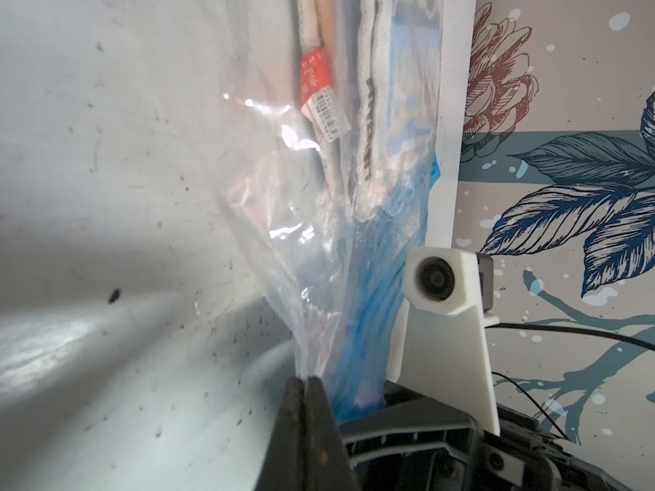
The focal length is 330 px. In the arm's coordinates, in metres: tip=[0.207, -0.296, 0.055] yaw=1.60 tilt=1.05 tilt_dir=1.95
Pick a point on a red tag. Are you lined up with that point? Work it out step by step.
Red tag: at (314, 65)
Spot straight below the gripper: (204, 347)
Gap right in the image ≈ 0.054 m
Gap up in the image ≈ 0.097 m
Image right, in the arm's axes = (cos(yaw), sin(yaw)) = (cos(1.60), sin(1.60)) = (-0.029, 1.000)
Image up, in the arm's axes = (-sin(yaw), cos(yaw)) = (-1.000, -0.029)
Move = gap right × image right + gap up × image up = 0.054 × (-0.029, 1.000) + 0.097 × (-1.000, -0.029) = (-0.099, 0.051) m
Goal = tip + move = (0.207, -0.296) + (-0.099, 0.051) = (0.108, -0.245) m
Distance to move = √((-0.099)² + 0.051²) = 0.111 m
Lined up (within 0.02 m)? 0.111 ≥ 0.02, so no
